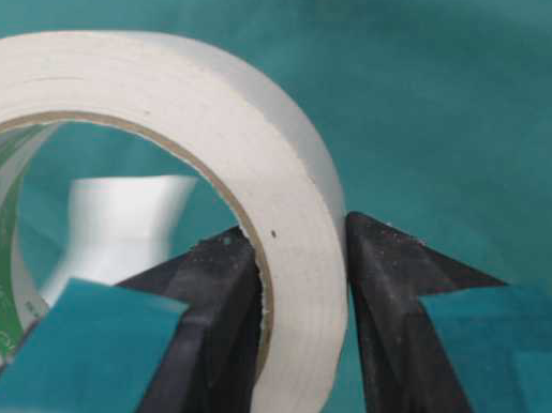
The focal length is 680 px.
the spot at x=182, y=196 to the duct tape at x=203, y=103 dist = 0.258 m
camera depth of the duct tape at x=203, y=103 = 0.119 m
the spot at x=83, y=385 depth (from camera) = 0.070 m
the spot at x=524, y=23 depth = 0.297 m
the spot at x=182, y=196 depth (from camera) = 0.374 m
